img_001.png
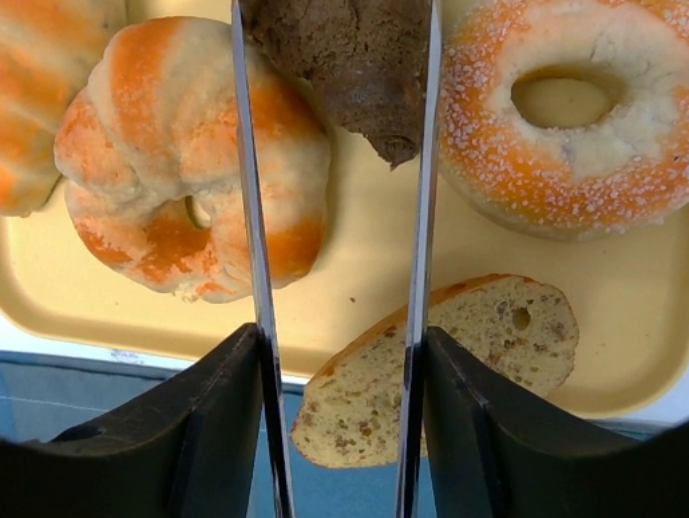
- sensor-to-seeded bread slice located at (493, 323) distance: 6.9 in.
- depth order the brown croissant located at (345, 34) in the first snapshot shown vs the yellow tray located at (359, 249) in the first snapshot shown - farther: The yellow tray.
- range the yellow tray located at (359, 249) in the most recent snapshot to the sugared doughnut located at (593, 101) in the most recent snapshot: 4.0 in.
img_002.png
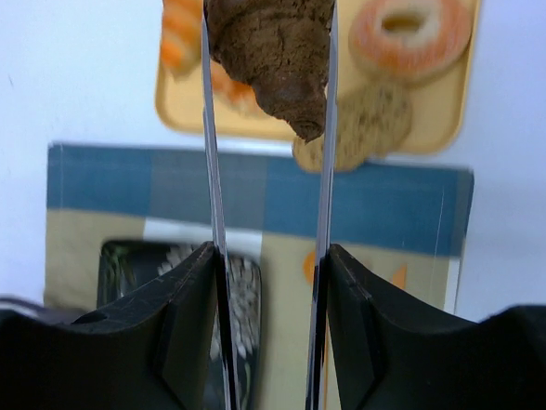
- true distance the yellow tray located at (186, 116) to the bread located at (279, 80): 10.1 in.
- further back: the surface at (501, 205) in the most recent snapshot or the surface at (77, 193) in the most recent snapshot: The surface at (77, 193) in the most recent snapshot.
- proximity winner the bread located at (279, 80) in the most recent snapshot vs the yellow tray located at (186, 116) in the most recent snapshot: The bread.
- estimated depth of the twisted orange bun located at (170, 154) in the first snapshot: 7.0 in.
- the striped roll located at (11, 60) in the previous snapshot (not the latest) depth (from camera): 7.3 in.
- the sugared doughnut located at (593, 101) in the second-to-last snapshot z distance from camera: 7.2 in.
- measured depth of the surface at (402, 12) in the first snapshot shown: 6.0 in.
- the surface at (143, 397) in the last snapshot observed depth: 2.6 in.
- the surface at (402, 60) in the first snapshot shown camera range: 6.1 in.
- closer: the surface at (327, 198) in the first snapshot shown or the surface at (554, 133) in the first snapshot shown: The surface at (554, 133) in the first snapshot shown.
